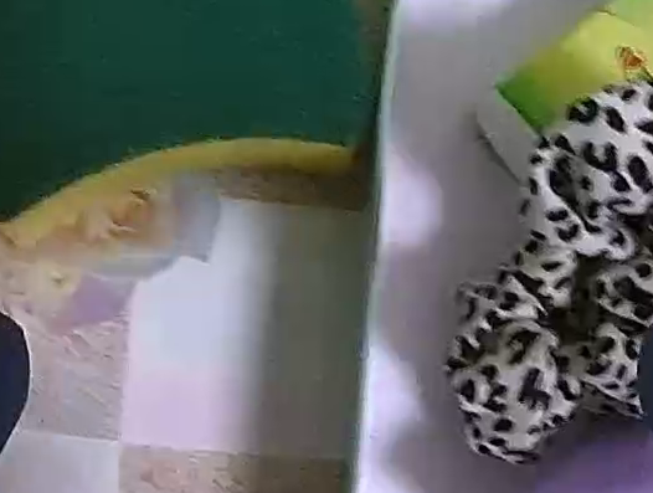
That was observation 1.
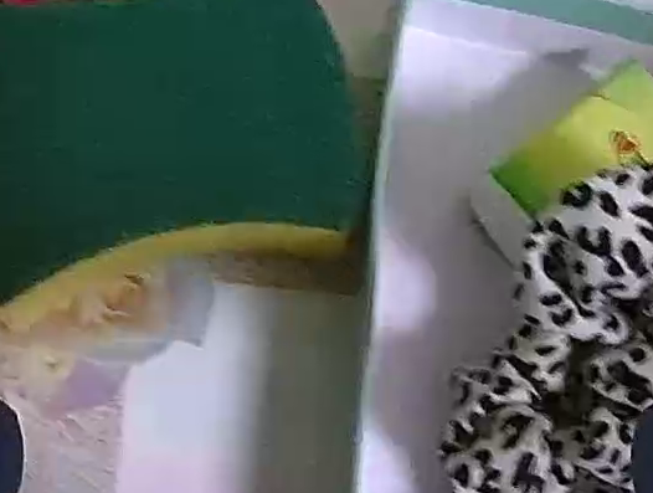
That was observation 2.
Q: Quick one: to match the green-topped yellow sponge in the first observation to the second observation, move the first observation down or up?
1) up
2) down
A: 2) down
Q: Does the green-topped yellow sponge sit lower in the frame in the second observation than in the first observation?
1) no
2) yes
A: 2) yes
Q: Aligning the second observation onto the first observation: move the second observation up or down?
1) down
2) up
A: 2) up
